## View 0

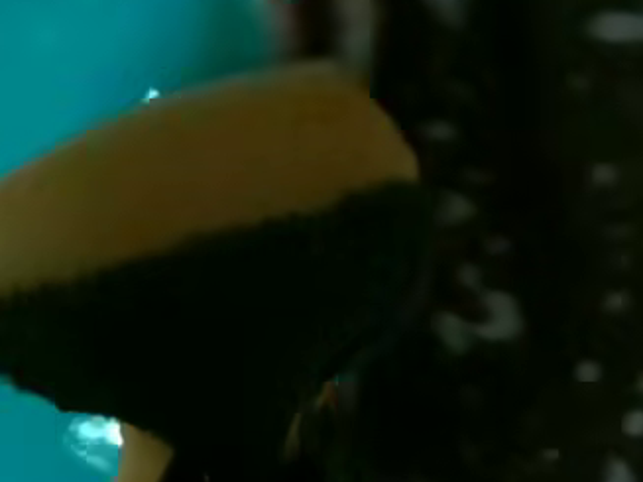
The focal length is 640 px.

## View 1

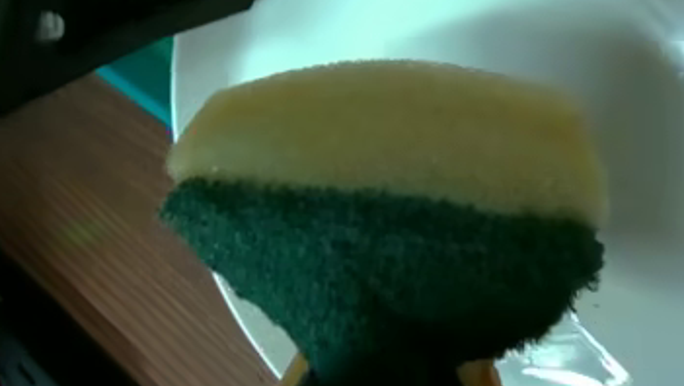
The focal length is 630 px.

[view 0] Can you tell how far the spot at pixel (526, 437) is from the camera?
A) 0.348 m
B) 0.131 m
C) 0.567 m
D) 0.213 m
D

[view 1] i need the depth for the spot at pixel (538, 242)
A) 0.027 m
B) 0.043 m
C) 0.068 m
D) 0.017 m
C

